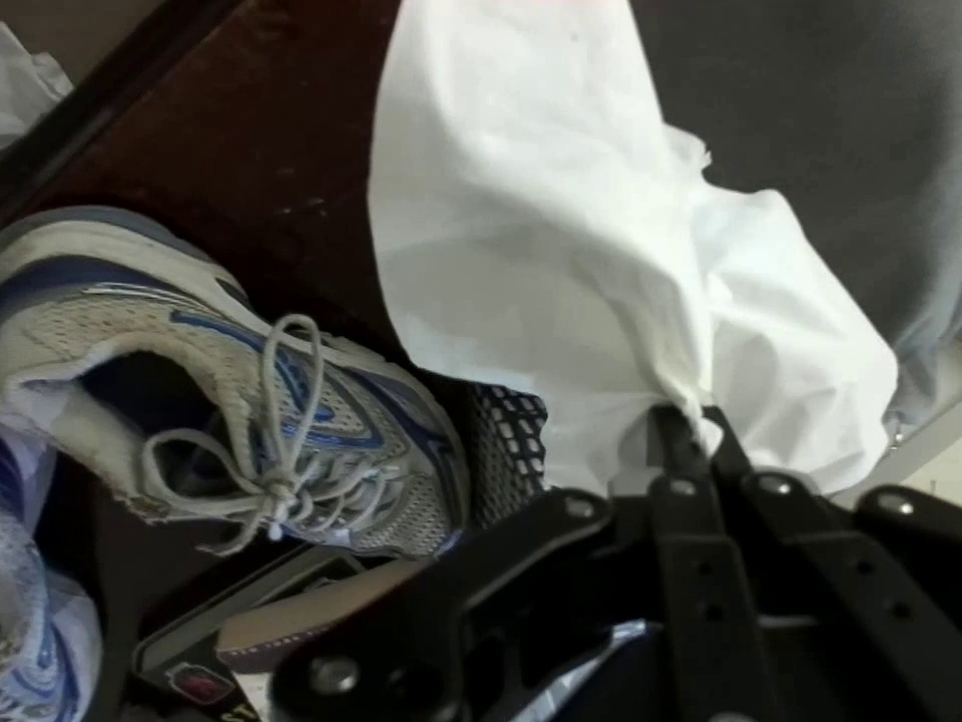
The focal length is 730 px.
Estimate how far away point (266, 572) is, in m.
0.466
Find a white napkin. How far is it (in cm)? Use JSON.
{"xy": [3, 83], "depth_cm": 96.7}
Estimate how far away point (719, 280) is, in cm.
16.3
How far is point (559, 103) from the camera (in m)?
0.156
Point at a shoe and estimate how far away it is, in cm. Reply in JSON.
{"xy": [109, 314], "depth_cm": 28.4}
